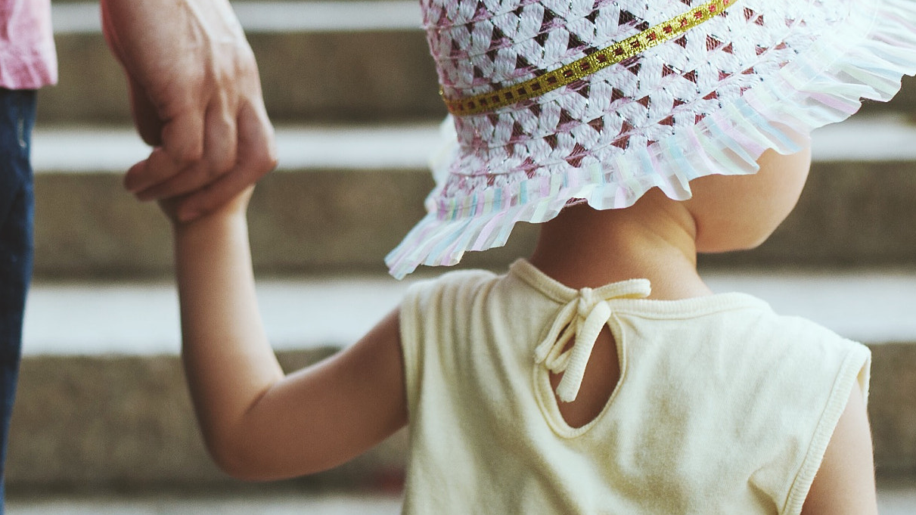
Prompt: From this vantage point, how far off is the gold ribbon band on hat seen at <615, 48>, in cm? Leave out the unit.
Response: 83.0

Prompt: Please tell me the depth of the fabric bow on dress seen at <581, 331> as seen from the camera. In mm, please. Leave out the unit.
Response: 842

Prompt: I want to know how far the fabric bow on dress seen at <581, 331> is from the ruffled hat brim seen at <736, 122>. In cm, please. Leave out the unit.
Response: 11.5

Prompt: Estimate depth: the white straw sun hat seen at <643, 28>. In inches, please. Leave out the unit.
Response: 32.6

